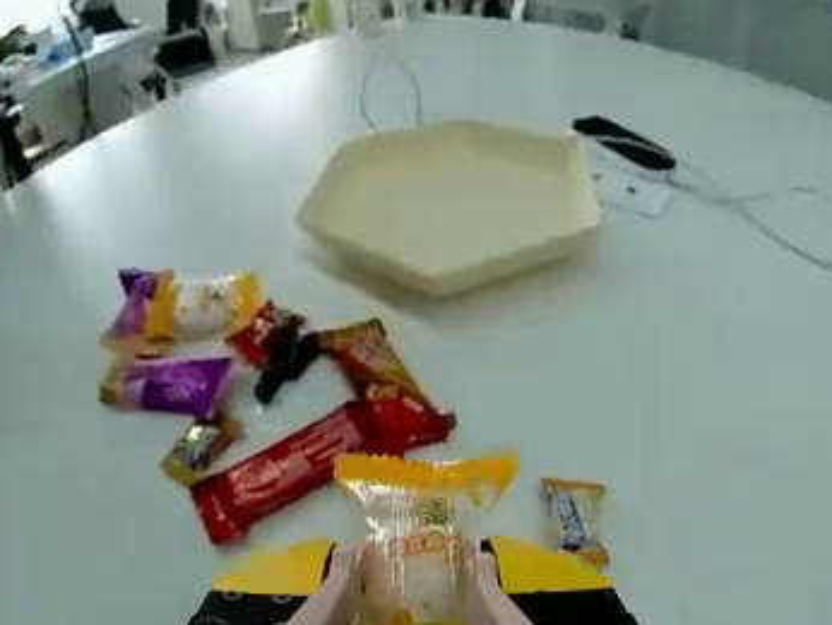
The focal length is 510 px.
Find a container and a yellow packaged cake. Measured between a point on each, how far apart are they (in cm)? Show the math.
Container: at (453, 203), depth: about 37.8 cm
Yellow packaged cake: at (414, 556), depth: about 10.8 cm
Gap across the image: about 13.8 cm
Depth gap = 37.8 - 10.8 = 27.0 cm
Distance = sqrt(gap across the image^2 + depth gap^2) = sqrt(13.8^2 + 27.0^2) = 30.3 cm
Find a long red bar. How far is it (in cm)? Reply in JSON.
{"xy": [311, 455], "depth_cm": 21.6}
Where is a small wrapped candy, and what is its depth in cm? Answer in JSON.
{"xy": [575, 515], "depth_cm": 19.2}
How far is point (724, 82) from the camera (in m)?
0.634
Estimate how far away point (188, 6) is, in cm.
201.2
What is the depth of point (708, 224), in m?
0.346
